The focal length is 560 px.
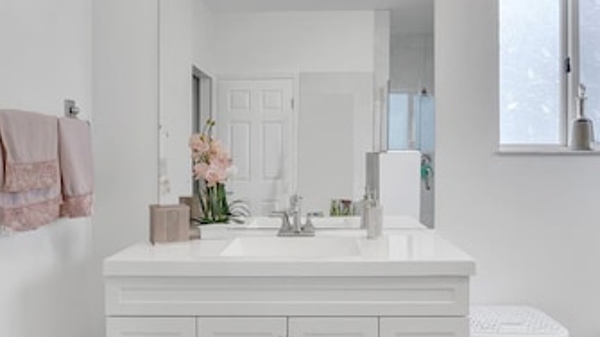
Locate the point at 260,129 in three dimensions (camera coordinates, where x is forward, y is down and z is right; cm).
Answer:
(222, -15, -15)

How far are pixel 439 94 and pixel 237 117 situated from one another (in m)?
0.82

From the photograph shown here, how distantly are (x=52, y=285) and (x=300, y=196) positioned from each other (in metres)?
0.95

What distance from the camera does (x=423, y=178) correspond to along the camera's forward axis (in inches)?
88.7

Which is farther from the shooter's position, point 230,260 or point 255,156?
point 255,156

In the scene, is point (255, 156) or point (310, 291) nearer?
point (310, 291)

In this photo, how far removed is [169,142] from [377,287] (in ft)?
3.47

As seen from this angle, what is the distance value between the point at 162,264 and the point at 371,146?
95cm

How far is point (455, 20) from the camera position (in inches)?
87.6

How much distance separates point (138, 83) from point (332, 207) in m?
0.93

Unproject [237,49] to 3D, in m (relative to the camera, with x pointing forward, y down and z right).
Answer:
(2.20, -0.47, -0.24)

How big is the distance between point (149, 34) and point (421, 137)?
3.86 ft

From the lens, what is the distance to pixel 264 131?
222cm

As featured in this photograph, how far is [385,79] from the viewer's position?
2.19 metres

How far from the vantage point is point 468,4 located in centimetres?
222

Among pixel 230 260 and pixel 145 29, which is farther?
pixel 145 29

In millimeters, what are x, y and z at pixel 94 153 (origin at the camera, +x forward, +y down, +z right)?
(2289, -64, -830)

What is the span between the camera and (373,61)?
219cm

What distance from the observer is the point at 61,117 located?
194cm

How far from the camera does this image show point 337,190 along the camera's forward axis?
2246 millimetres

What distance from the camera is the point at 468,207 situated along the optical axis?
227cm
